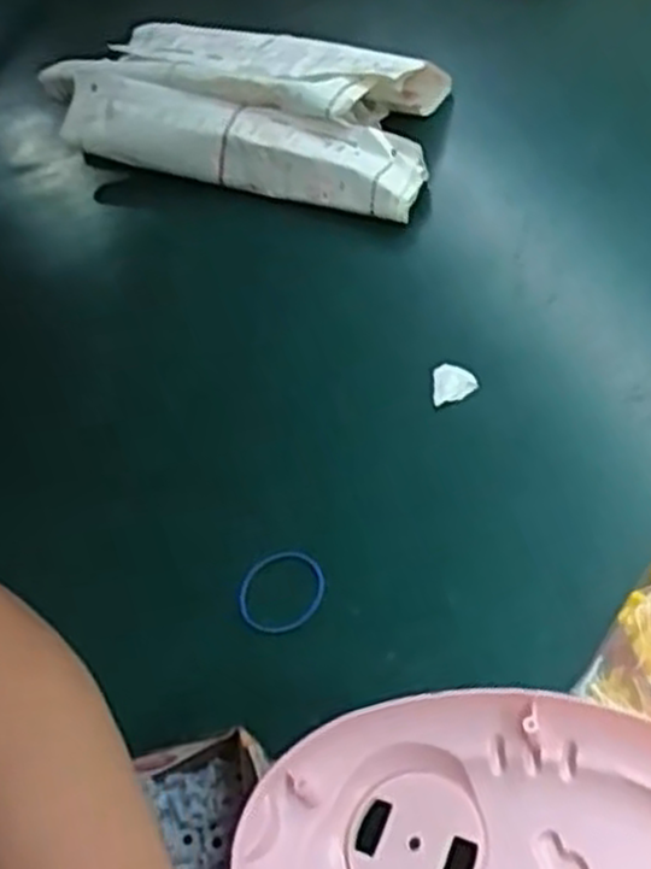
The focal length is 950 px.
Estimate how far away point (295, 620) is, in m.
0.488
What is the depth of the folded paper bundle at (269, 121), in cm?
75.0
